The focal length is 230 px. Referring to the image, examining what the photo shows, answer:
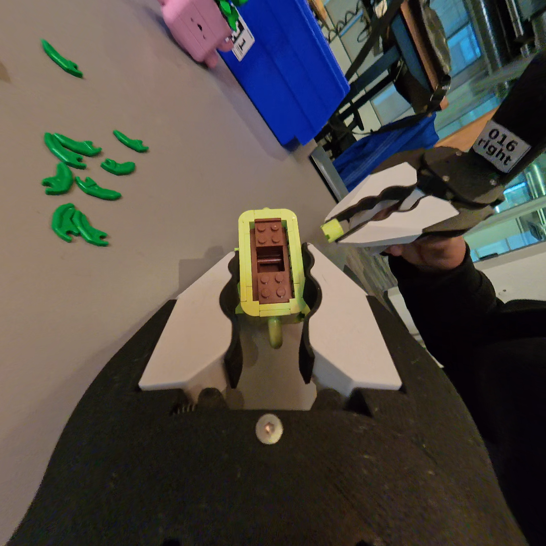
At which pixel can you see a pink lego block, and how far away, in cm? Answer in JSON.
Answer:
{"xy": [195, 32], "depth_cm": 21.9}

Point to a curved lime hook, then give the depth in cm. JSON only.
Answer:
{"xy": [275, 332], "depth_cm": 12.6}

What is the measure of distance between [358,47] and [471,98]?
247.5 cm

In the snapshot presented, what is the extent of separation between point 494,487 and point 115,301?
0.138 meters

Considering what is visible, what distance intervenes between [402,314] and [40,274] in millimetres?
3355

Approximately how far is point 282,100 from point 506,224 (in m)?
5.192

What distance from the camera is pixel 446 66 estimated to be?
108.1cm

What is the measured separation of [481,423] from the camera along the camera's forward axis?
7.88 inches

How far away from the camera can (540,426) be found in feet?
0.559

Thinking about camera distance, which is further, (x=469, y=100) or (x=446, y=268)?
(x=469, y=100)

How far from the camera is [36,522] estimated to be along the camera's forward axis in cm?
4.1

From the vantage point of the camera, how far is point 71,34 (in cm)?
14.3

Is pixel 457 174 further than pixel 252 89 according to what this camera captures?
No

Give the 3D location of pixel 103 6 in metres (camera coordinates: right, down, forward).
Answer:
(-0.128, -0.201, 0.173)

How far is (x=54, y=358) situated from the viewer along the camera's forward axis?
0.284 ft

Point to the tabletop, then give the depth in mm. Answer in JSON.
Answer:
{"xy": [165, 165], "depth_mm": 162}

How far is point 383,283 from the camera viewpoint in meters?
3.246

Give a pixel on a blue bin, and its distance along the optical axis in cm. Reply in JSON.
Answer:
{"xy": [283, 74], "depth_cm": 28.5}

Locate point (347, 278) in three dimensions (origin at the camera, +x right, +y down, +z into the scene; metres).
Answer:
(0.034, 0.002, 0.105)

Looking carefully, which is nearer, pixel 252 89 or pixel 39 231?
pixel 39 231

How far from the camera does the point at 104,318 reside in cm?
10.3
